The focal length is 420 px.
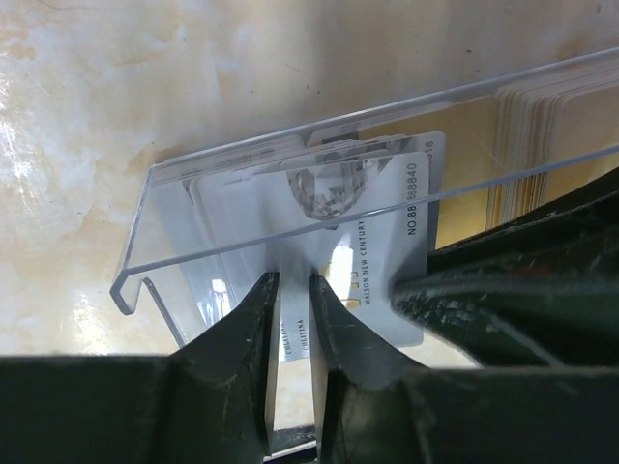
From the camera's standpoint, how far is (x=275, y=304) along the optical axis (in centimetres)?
13.0

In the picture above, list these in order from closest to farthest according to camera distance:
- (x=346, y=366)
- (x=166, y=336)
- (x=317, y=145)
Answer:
(x=346, y=366), (x=317, y=145), (x=166, y=336)

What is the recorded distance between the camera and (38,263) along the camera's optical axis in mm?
153

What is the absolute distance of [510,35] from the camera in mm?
147

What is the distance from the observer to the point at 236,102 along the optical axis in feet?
0.45

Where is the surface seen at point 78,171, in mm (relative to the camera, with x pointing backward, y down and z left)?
(-139, -21, 79)

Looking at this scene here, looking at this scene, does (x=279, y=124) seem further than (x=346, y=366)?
Yes

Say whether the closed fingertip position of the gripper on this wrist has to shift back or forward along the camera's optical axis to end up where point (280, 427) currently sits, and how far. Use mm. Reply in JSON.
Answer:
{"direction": "forward", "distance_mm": 99}

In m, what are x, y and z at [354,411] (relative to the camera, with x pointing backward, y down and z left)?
(-0.057, 0.025, -0.006)

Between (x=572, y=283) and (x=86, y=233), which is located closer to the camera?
(x=572, y=283)

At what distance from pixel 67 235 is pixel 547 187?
0.18 meters

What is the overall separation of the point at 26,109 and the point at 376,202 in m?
0.11

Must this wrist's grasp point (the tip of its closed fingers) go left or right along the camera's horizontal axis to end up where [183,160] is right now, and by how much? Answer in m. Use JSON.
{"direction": "left", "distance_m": 0.037}

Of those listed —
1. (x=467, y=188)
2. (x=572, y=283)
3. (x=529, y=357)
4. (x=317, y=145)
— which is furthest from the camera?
(x=467, y=188)

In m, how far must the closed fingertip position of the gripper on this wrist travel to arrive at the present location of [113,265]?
0.07

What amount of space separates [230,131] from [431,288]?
0.09 metres

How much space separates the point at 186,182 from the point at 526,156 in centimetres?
11.9

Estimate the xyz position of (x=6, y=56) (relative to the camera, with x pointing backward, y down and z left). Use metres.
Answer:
(-0.116, -0.051, 0.088)

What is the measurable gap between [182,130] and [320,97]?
4.8 cm

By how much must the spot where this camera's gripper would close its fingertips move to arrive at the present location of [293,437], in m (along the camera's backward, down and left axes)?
(-0.108, 0.108, 0.004)

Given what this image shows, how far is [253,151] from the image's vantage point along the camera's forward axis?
140mm

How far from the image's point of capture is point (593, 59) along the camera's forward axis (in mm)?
159

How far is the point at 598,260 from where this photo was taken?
9.3cm

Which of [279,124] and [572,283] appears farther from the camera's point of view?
[279,124]

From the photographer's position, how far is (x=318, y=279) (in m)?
0.14

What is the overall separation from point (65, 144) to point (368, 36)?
0.345ft

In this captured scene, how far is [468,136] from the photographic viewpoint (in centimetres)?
15.8
